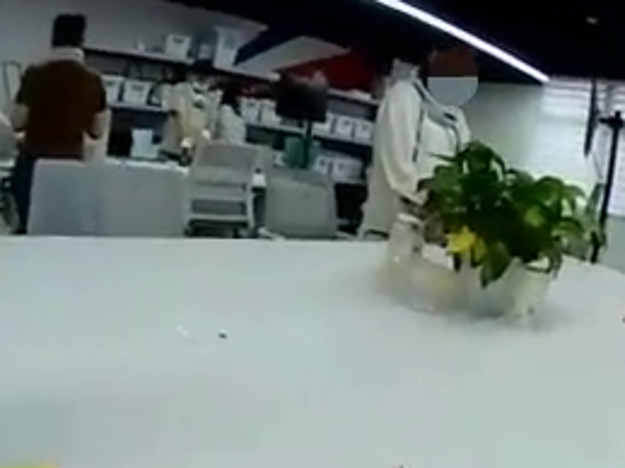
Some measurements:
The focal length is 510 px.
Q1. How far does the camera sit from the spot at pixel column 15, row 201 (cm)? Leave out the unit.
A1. 229

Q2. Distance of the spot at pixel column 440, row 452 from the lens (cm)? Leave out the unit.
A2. 45

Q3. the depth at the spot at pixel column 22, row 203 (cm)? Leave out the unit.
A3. 228

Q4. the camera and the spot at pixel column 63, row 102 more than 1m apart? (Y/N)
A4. Y.

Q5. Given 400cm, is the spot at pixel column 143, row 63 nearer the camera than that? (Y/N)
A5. N.

